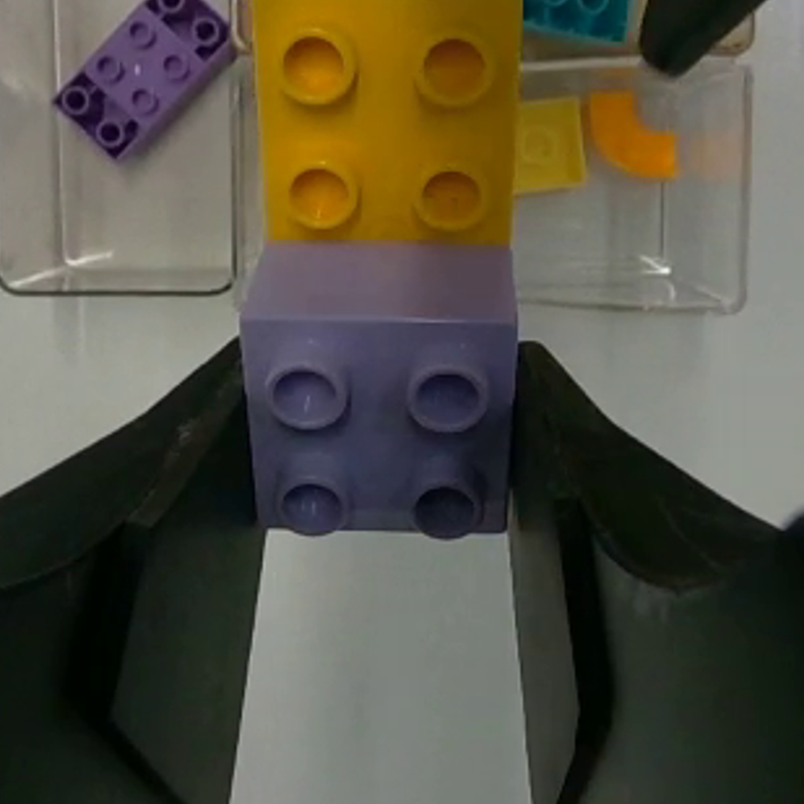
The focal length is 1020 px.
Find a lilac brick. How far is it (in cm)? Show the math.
Location: (375, 344)
Edge pixels: (379, 245), (379, 529)
Apparent span = 529 - 245 = 284 px
True span ≈ 3.6 cm
Depth = focal length × true span / apparent span = 1020 × 3.6 / 284 = 12.9 cm
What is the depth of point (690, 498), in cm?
8.8
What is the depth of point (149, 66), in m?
0.347
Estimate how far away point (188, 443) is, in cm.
10.3
